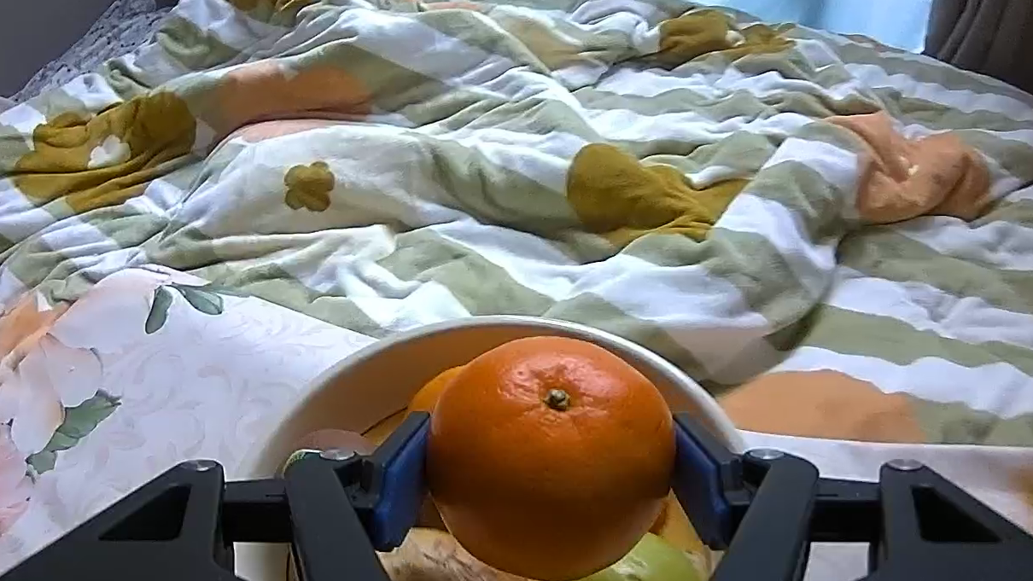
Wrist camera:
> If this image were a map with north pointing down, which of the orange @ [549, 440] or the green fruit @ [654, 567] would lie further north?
The green fruit
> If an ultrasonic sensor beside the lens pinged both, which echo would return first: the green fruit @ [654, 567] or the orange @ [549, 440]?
The orange
